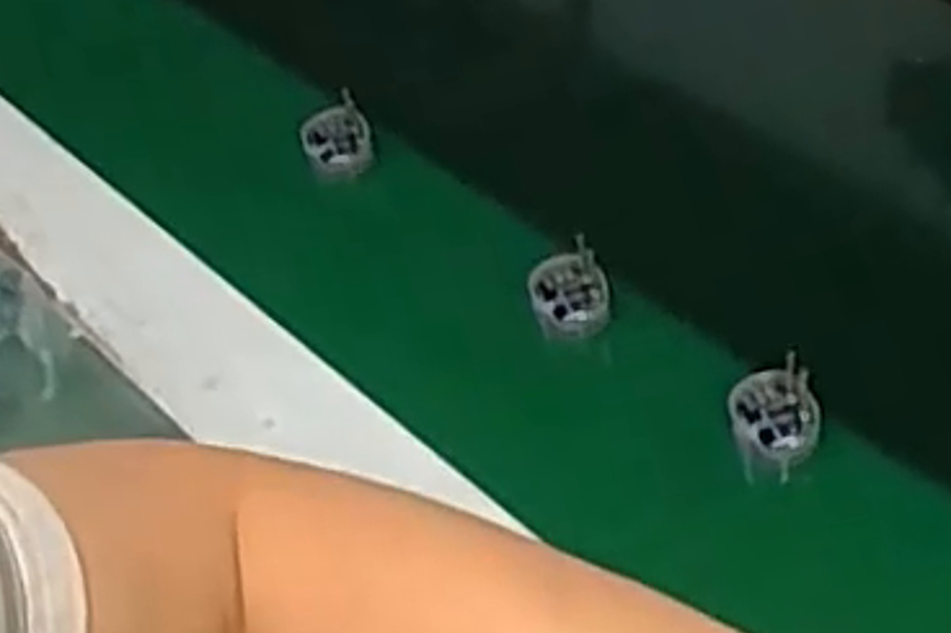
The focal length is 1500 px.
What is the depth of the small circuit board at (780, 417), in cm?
46.6
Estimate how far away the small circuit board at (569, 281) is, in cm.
51.8
